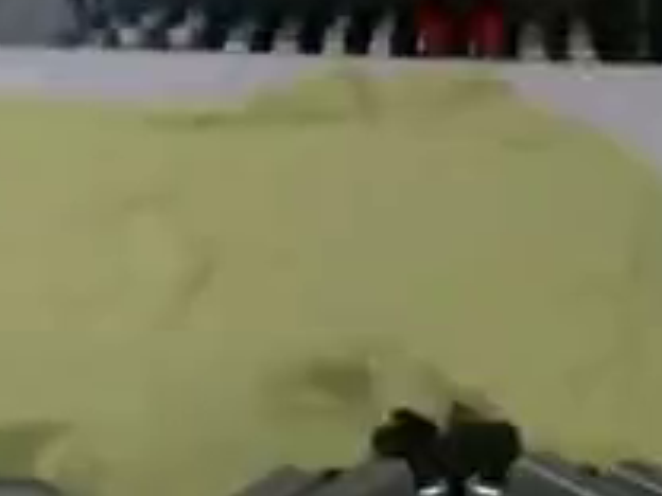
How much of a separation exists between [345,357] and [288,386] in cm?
2.5

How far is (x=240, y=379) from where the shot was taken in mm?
390

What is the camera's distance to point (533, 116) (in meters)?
0.615

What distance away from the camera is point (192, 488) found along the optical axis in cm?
33.8

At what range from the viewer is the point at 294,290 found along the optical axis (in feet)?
1.512

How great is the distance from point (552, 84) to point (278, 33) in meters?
0.920

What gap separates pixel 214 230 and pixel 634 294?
0.664ft

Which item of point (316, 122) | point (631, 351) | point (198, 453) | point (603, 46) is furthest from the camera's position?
point (603, 46)

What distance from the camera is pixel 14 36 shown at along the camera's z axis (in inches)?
61.80

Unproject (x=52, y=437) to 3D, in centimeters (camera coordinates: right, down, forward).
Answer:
(-9.4, 6.4, 36.3)

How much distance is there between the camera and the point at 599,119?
63.2 cm

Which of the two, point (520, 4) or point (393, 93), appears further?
point (520, 4)

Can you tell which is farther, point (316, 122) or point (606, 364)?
point (316, 122)

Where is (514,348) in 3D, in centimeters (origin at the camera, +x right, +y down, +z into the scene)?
(7.3, 4.0, 41.2)

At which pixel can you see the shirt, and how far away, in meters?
(125,281), 0.471 meters

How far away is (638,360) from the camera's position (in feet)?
1.297

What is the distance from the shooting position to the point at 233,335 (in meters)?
0.425

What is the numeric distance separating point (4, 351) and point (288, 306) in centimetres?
11.4
